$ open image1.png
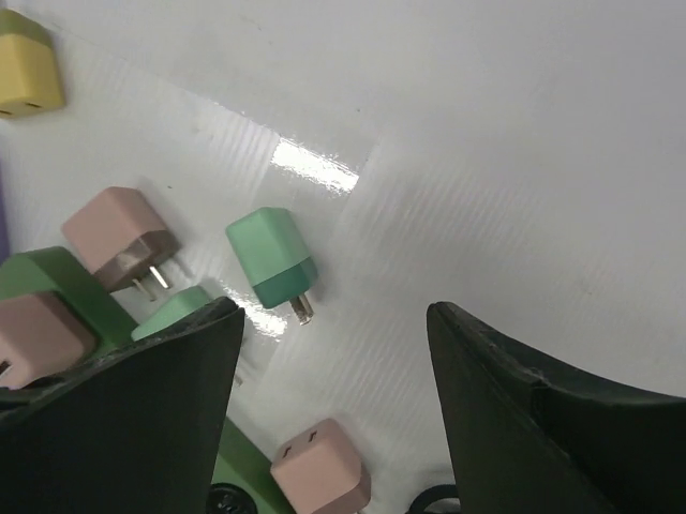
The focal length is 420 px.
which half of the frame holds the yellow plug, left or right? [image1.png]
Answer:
Left.
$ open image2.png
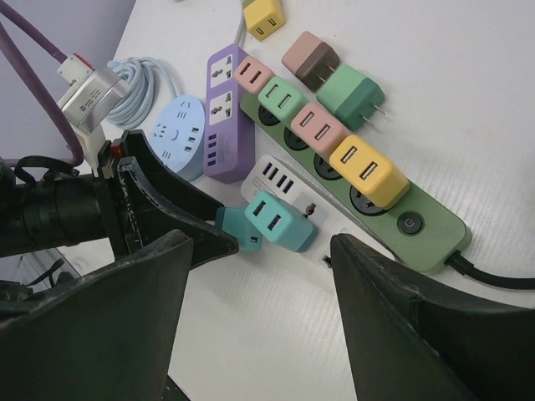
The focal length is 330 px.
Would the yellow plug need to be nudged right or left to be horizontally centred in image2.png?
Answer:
Left.
